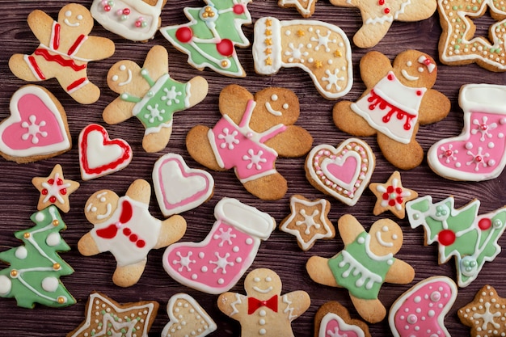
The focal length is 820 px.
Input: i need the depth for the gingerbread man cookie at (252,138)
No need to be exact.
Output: 58 cm
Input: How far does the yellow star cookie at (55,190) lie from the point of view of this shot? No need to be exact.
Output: 58 cm
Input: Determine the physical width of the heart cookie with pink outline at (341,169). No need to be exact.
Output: 5 cm
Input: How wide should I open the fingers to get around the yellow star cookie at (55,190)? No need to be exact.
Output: 3 cm
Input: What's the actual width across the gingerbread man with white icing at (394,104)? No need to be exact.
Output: 8 cm
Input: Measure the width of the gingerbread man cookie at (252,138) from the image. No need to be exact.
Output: 8 cm
